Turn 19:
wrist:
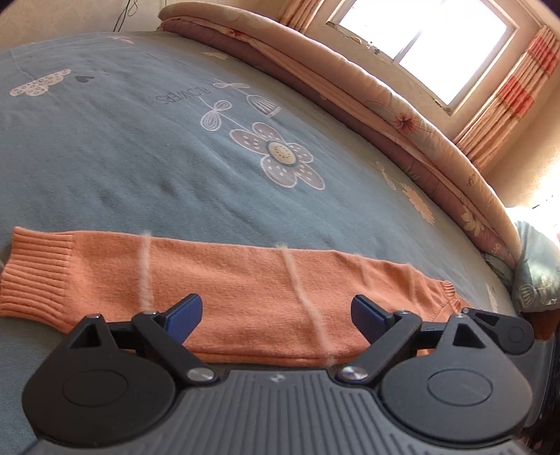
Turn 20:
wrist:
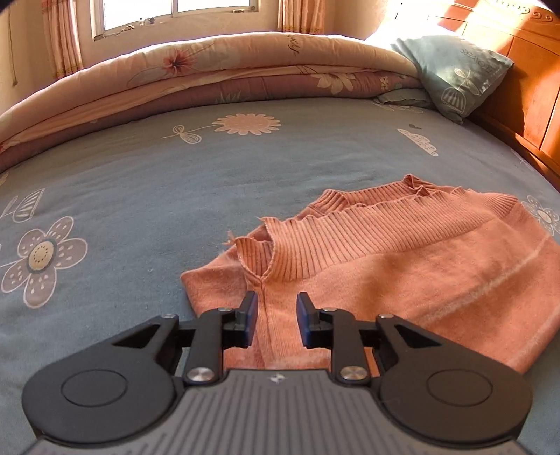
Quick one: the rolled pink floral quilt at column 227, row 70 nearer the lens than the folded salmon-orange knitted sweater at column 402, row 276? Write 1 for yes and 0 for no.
0

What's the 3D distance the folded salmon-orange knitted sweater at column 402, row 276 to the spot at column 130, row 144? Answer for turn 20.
0.554 metres

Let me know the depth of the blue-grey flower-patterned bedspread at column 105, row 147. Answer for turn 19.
0.244 metres

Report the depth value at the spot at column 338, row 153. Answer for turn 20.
0.434 metres

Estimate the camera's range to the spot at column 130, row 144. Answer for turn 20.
0.474 metres

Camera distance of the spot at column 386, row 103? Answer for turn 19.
0.719 metres

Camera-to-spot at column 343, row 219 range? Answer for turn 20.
0.279 metres

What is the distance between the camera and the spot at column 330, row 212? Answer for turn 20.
0.288 metres

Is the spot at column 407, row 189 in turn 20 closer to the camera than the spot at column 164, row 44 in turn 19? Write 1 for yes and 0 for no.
1

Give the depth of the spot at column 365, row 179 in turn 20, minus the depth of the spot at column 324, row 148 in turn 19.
-0.165 metres

